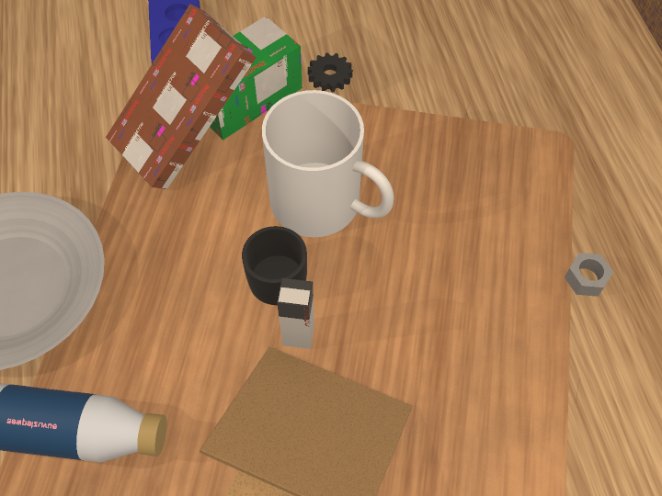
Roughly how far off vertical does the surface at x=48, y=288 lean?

90°.

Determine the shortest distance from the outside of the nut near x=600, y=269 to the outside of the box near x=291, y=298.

22.1 centimeters.

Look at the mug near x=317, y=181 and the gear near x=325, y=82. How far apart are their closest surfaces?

8.8 centimeters.

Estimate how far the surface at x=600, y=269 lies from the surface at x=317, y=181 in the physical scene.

25.6 centimeters.

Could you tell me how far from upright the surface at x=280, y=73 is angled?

0°.

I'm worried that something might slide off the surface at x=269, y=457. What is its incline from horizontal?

23°.

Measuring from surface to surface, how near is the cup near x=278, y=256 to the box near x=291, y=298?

1.6 centimeters.

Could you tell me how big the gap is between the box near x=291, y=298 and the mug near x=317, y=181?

8.5 centimeters.

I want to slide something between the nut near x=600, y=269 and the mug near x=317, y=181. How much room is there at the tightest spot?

15.9 centimeters.

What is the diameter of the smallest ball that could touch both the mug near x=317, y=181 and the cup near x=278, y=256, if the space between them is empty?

2.1 centimeters.

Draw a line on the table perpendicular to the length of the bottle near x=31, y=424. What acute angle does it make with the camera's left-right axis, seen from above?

84°.

